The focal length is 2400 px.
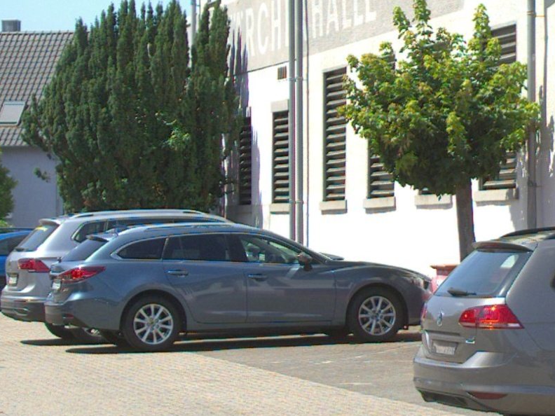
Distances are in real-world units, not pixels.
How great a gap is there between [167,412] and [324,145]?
19622mm

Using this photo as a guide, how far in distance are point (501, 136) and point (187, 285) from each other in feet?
13.4

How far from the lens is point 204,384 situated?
22332 mm

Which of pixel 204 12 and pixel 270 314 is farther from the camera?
pixel 204 12

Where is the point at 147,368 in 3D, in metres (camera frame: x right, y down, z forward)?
(-1.33, 1.63, 24.68)

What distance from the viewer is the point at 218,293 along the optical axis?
1116 inches

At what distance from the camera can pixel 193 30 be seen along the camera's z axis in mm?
41649

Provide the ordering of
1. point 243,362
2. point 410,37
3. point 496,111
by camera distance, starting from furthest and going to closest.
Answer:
point 410,37
point 496,111
point 243,362

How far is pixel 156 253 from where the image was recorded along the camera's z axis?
2793 cm

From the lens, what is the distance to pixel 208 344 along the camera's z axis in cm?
2845

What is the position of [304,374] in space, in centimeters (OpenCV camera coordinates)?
(27, 161, 2336)

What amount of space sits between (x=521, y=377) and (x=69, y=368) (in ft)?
33.8

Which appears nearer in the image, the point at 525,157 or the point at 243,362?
the point at 243,362

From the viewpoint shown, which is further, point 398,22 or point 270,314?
point 398,22

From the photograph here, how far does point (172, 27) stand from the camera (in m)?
42.1

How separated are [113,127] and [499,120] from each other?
14.1 meters

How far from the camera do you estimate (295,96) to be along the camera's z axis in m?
40.5

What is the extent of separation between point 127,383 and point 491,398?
7717 millimetres

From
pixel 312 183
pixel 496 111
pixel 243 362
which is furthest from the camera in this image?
pixel 312 183

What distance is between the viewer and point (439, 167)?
28093 millimetres

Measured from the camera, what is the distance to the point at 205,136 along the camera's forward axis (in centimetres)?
4111

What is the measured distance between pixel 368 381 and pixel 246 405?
101 inches

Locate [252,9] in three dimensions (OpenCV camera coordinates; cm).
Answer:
(-45, -355, 4333)
